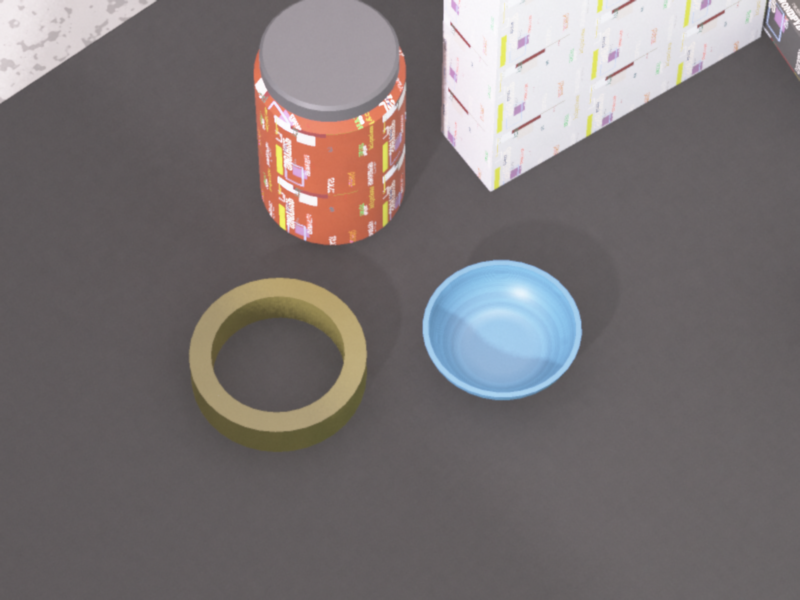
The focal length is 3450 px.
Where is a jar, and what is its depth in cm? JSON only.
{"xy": [331, 120], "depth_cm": 191.0}
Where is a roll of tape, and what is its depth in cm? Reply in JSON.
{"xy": [278, 305], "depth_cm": 198.5}
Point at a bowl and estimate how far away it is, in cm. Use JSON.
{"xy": [502, 329], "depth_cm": 198.9}
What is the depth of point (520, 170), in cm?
204.3
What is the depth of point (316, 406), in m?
1.939
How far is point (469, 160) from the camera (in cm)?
204.5
